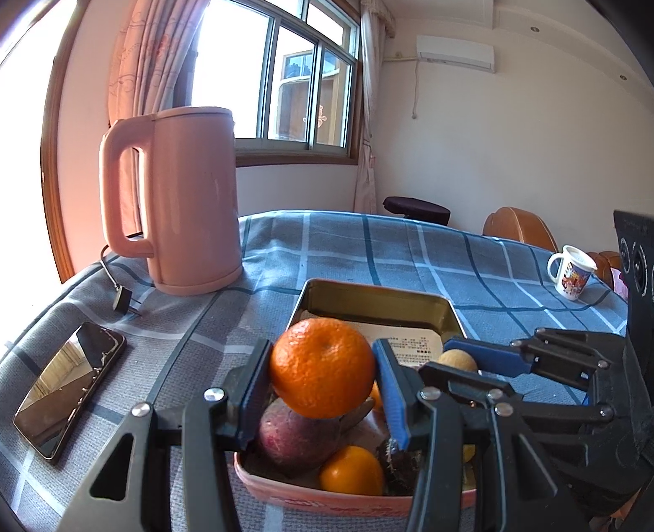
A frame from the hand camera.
Which one is less deep in the scene, pixel <197, 251> or pixel <514, 130>?
Options: pixel <514, 130> | pixel <197, 251>
-> pixel <197, 251>
Report the depth value at pixel <321, 131>.
Options: 7.09 m | 3.70 m | 1.93 m
-> 1.93 m
Which of these two is further from the camera: pixel <404, 123>, pixel <211, 297>?
Options: pixel <211, 297> | pixel <404, 123>
-> pixel <404, 123>
What's the depth of pixel <303, 234> in this frame?
Options: 0.25 m | 0.15 m | 0.42 m
-> 0.42 m
Pixel <308, 92> is how far from the camera?
Options: 1.58 m | 1.11 m
-> 1.58 m
